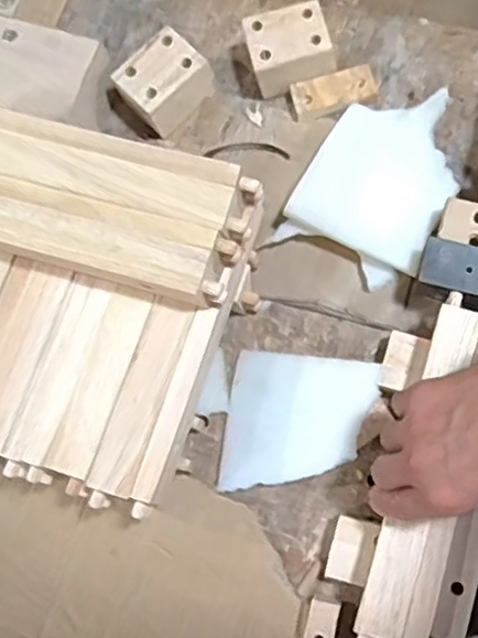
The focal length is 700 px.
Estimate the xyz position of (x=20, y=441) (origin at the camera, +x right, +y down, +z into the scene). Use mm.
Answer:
(-160, 92, 553)

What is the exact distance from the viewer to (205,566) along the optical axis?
0.578 m

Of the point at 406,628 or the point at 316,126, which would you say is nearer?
the point at 406,628

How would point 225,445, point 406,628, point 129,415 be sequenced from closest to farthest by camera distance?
point 406,628
point 129,415
point 225,445

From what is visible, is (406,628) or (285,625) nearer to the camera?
(406,628)

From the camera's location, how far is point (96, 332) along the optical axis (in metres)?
0.569

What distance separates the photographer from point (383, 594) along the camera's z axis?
0.491 metres

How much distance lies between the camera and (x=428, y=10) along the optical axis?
4.722 feet

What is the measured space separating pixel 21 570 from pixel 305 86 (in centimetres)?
48.9

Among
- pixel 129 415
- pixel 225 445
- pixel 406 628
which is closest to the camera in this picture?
pixel 406 628

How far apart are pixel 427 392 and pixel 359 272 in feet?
0.626

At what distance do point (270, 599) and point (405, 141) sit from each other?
0.408 meters

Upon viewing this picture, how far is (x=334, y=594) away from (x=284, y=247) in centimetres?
29.9

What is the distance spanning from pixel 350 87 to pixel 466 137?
115 millimetres

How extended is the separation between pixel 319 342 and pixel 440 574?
21.6cm

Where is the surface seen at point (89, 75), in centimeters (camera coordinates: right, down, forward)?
(-12.8, -21.4, 65.3)

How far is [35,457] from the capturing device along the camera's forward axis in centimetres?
54.8

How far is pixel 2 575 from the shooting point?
0.613 m

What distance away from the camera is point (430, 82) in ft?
2.111

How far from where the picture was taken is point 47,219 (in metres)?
0.555

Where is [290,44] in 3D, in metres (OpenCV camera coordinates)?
(0.047, -0.241, 0.625)

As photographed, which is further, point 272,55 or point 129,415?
point 272,55

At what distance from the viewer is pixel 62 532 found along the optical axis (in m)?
0.609
